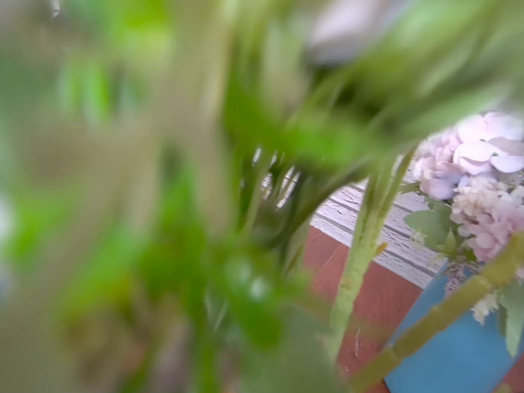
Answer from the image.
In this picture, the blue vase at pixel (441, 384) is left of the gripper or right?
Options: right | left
right
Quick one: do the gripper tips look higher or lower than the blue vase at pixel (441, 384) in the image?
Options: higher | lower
higher
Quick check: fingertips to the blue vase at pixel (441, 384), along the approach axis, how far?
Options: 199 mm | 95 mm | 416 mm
95 mm
